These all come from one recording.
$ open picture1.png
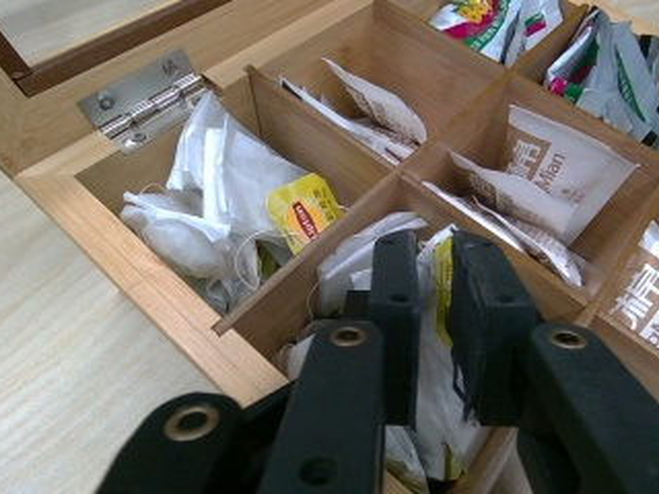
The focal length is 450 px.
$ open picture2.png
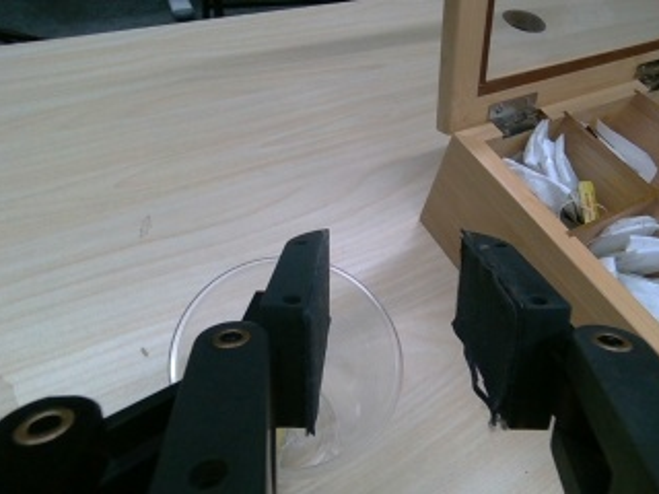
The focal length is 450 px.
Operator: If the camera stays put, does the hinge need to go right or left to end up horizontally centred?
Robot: Left
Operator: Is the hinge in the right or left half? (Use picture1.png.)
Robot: Left
